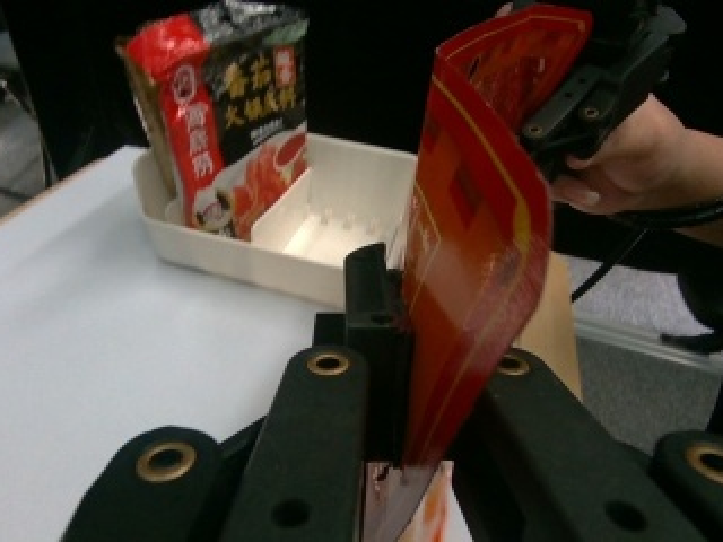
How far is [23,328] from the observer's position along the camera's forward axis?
1.206ft

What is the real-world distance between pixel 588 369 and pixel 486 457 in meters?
1.33

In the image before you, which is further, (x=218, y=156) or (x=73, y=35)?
(x=73, y=35)

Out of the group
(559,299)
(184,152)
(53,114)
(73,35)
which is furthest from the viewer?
(53,114)

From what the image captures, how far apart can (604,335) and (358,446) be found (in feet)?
4.77

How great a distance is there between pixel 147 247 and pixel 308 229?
15.7 cm

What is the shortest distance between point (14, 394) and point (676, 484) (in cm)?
38.6

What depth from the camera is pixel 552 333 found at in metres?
0.45

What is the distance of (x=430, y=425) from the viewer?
0.07 metres

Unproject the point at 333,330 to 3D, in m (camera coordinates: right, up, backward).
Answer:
(-0.006, -0.012, -0.095)

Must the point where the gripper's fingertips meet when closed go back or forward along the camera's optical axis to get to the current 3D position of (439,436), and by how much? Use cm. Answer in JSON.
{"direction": "back", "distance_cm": 4.5}

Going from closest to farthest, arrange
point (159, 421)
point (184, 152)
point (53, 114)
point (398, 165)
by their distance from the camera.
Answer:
point (159, 421) → point (184, 152) → point (398, 165) → point (53, 114)

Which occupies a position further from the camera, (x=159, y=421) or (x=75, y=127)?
(x=75, y=127)

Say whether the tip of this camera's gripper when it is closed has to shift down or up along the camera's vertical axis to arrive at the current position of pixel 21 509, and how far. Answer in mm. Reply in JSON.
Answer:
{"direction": "down", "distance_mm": 126}

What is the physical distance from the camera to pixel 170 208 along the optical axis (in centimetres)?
41.2

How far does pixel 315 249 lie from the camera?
1.577ft

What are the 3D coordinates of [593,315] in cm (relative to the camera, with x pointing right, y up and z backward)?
(65.6, -12.5, -141.2)

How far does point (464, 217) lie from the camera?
0.07 m

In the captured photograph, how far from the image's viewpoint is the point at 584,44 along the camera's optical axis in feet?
0.64

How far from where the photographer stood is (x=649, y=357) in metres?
1.31

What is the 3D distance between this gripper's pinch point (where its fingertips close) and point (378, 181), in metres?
0.37

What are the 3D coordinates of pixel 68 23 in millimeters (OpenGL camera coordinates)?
(-715, 604, -1163)

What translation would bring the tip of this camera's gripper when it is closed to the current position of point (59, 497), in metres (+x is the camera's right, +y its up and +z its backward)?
(-0.178, -0.123, -0.159)

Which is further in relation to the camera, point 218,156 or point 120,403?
point 218,156

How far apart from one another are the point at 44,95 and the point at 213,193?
120.1 cm

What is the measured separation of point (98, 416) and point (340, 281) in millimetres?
195

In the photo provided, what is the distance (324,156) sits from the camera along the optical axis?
0.48 metres
